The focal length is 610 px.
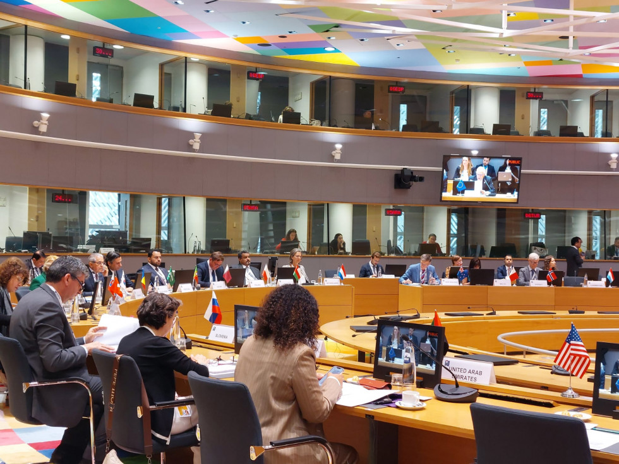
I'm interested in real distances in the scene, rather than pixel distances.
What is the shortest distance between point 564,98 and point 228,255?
8593 millimetres

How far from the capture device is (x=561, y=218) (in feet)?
45.6

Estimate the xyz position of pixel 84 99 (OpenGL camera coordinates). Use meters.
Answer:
(-3.92, 2.32, -10.71)

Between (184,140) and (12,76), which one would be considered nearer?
(12,76)

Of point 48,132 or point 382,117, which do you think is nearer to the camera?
point 48,132

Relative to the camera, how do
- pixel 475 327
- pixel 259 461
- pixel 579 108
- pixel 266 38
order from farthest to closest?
pixel 579 108
pixel 266 38
pixel 475 327
pixel 259 461

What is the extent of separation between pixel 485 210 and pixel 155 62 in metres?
7.72

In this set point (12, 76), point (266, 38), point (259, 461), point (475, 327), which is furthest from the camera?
point (266, 38)

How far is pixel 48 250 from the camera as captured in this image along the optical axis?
10.1 m

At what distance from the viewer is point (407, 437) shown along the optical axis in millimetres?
3377

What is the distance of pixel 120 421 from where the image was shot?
3.07 m

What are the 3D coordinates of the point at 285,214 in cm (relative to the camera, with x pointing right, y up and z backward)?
(-50, 36, -1295)

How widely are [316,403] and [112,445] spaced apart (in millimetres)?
1584

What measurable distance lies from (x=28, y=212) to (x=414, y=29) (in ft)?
24.0

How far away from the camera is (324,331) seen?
202 inches

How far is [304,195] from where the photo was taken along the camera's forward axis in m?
12.9

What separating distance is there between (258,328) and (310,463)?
1.99 ft

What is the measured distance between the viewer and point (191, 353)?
13.7 feet

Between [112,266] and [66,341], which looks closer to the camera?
[66,341]

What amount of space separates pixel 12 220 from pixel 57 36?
3321 mm

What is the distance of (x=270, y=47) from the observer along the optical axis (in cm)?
1248

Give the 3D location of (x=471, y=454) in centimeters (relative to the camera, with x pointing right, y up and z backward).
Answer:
(83, -114, -315)

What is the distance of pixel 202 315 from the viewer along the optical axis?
763 cm
